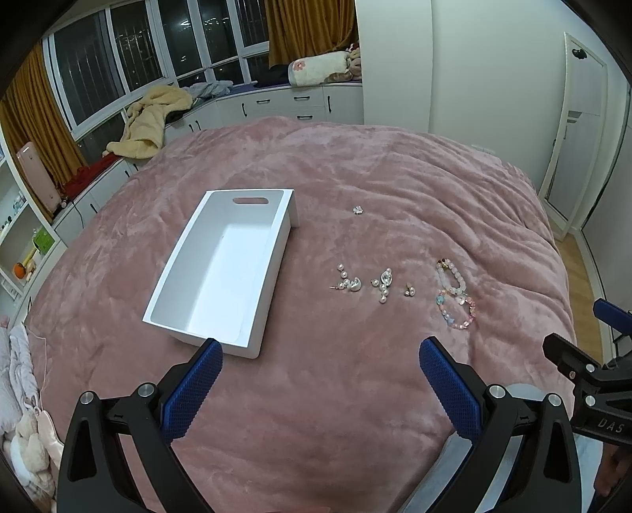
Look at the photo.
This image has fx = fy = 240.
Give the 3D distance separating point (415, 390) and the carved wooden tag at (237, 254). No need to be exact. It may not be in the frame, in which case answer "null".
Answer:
null
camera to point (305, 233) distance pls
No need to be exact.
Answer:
49 cm
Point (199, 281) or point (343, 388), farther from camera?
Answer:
Point (199, 281)
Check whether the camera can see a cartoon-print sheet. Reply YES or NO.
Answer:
NO
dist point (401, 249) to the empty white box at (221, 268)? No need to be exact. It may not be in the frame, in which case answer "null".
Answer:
35 cm
